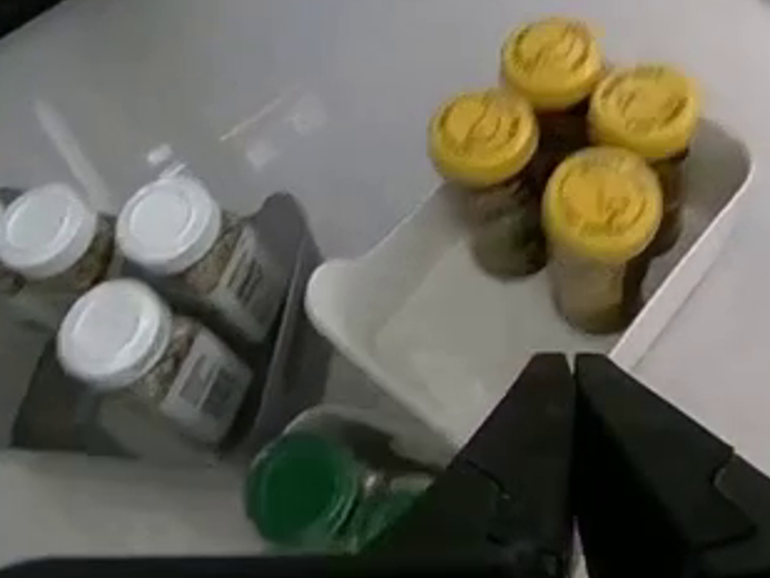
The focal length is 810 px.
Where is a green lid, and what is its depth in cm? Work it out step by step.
Position in the image: (305, 472)
Edges: (247, 490), (357, 490)
Size in the image = 357 - 247 = 110 px
True size ≈ 4.4 cm
Depth = focal length · true size / size in the image = 810 · 4.4 / 110 = 32.4 cm
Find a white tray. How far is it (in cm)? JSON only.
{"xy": [439, 330], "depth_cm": 44.6}
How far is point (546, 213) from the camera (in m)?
0.345
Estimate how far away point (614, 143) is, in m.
0.361
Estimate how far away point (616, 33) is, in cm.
53.4
